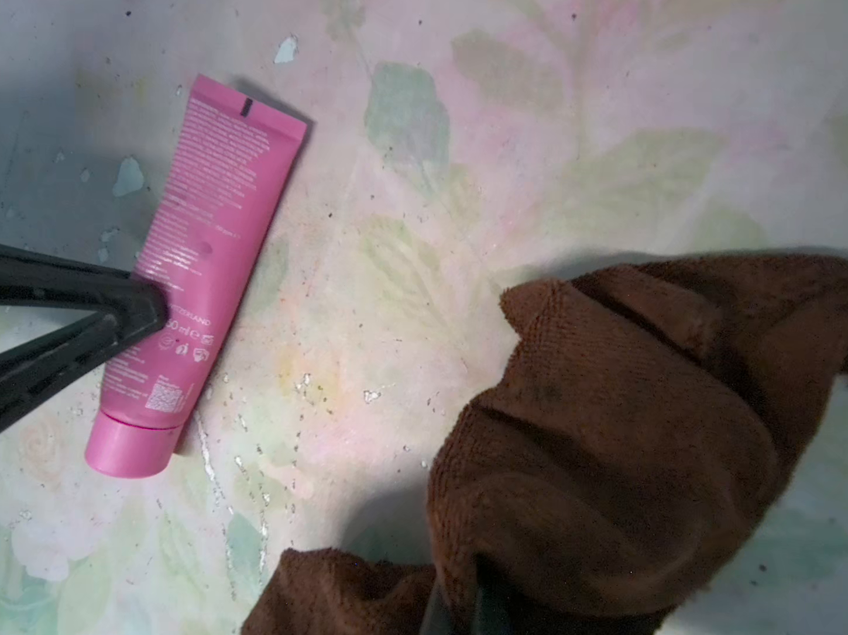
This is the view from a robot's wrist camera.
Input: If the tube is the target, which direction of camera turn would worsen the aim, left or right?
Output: Right
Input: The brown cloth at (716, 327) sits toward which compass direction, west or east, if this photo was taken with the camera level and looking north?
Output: East
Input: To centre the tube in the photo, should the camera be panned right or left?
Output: Left
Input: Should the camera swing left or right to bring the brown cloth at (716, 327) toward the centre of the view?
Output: Right
